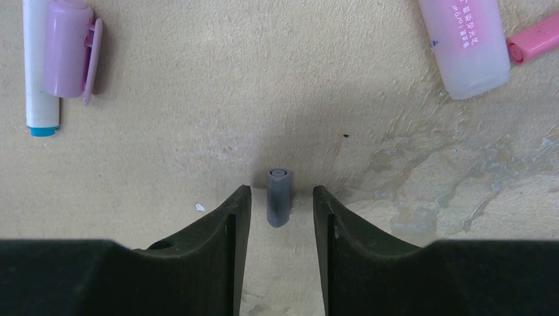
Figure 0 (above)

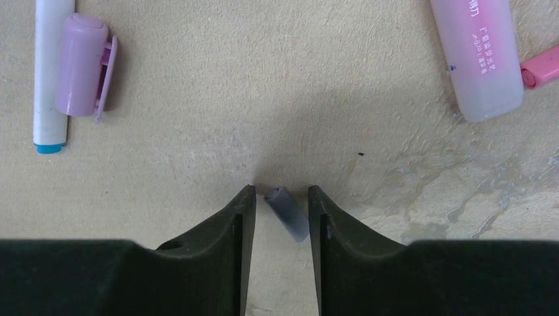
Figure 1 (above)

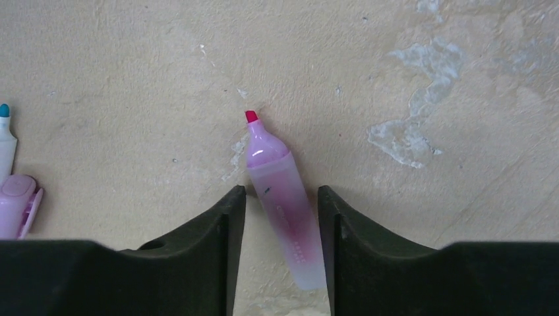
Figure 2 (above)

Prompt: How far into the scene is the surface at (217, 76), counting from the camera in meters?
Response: Looking through the camera, the surface at (217, 76) is about 0.136 m away.

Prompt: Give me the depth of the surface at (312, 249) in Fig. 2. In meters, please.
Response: The surface at (312, 249) in Fig. 2 sits 0.155 m from the camera.

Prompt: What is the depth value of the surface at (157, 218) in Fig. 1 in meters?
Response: The surface at (157, 218) in Fig. 1 has a depth from the camera of 0.168 m.

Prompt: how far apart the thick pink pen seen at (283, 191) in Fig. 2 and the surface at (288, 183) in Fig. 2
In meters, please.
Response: The thick pink pen seen at (283, 191) in Fig. 2 and the surface at (288, 183) in Fig. 2 sit about 0.005 m from each other.

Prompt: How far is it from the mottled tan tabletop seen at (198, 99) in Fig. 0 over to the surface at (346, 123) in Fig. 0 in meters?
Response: distance from the mottled tan tabletop seen at (198, 99) in Fig. 0 to the surface at (346, 123) in Fig. 0 is roughly 0.074 m

